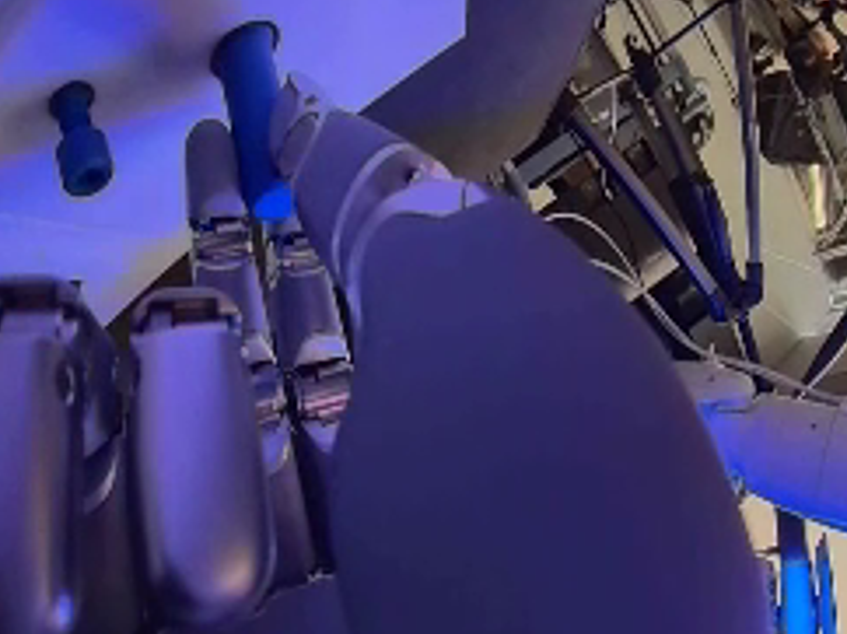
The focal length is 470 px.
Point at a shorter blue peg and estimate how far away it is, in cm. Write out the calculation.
Location: (82, 131)
Opposite edges: (75, 81), (89, 199)
Apparent span = sqrt((89 - 75)^2 + (199 - 81)^2) = 119 px
True span ≈ 2.4 cm
Distance = focal length * true span / apparent span = 470 * 2.4 / 119 = 9.5 cm
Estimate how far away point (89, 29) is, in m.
0.088
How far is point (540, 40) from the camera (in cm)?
30.2
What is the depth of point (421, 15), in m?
0.189
